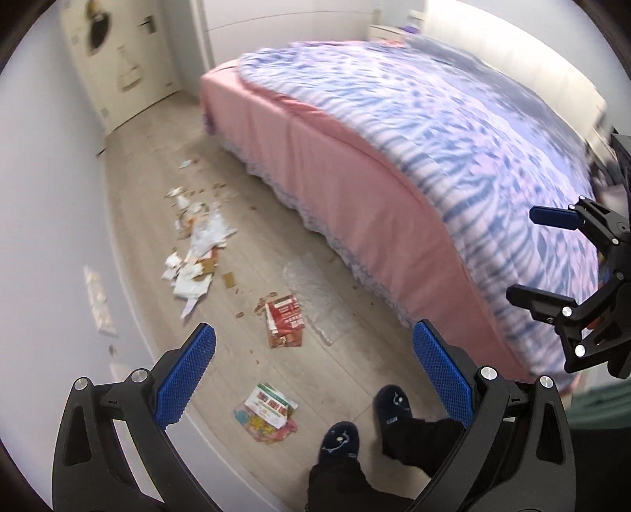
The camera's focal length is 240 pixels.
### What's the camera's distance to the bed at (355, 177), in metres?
0.553 metres

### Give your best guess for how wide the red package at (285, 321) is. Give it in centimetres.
12.7 centimetres

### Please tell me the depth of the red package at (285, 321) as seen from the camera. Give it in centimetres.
80.2 centimetres

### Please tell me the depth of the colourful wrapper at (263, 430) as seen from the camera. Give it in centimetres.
61.5 centimetres

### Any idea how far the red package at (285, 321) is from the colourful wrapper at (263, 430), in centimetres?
38.6 centimetres

